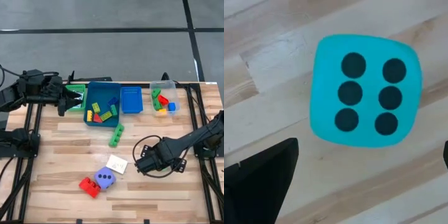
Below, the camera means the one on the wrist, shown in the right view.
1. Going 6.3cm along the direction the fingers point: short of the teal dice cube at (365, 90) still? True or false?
False.
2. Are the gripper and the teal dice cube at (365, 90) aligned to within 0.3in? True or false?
False.
